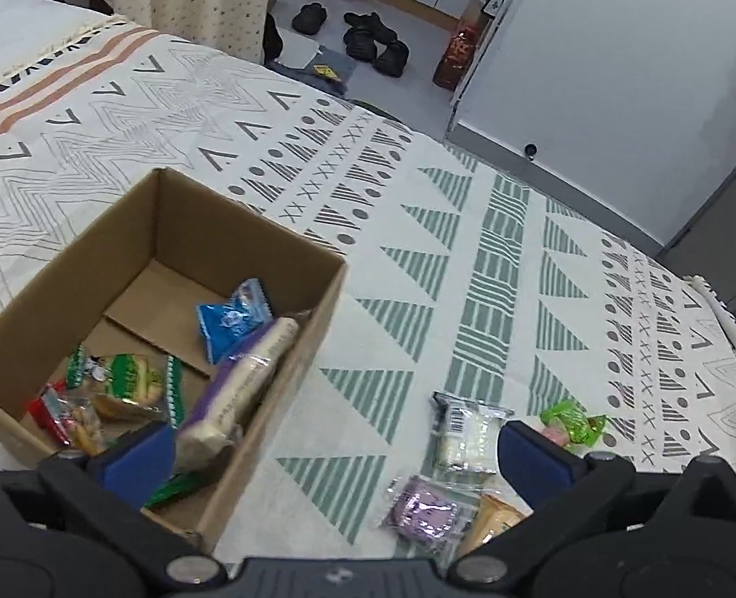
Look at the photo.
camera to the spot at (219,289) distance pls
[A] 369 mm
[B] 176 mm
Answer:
[A]
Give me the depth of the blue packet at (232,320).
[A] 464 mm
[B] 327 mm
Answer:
[B]
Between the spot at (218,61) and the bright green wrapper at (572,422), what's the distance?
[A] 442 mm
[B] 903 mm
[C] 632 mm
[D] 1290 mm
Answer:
[C]
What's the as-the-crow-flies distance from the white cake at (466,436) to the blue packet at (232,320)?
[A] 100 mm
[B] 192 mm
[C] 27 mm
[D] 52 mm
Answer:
[B]
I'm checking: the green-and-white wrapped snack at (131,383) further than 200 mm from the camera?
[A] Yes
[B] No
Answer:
[A]
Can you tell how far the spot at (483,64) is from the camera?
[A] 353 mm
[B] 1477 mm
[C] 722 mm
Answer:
[B]
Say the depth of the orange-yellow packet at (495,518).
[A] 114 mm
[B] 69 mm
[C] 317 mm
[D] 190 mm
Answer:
[C]
